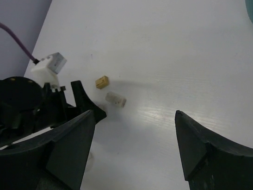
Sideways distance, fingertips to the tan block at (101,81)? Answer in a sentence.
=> The lateral move that lines the hand up with the tan block at (101,81) is 0.095 meters to the left.
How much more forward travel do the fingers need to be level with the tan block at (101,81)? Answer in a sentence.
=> Looking down the gripper's axis, the fingertips are behind the tan block at (101,81) by 0.230 meters.
